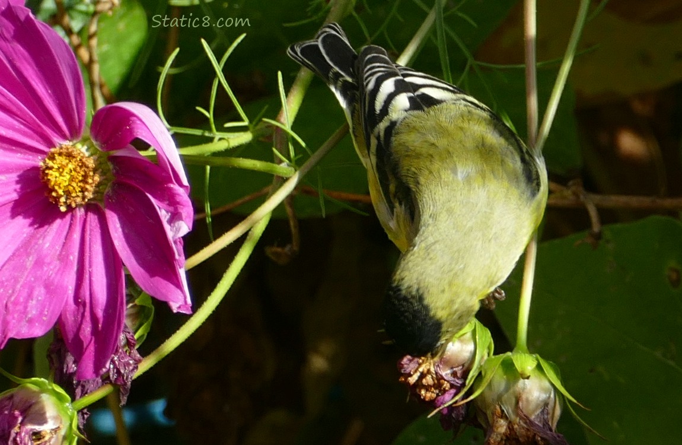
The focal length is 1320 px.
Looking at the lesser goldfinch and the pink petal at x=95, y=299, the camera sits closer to the pink petal.
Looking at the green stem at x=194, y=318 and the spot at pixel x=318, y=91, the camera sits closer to the green stem at x=194, y=318.
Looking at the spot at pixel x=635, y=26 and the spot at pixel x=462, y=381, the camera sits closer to the spot at pixel x=462, y=381.
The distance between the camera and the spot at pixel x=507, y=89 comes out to forty-seven centimetres.
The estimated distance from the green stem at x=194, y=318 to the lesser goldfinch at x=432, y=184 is eleven centimetres.
